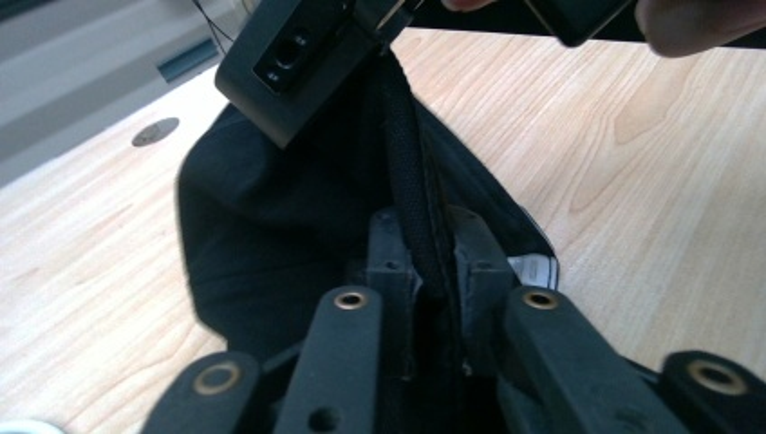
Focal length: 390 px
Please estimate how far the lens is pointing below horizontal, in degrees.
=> 43 degrees
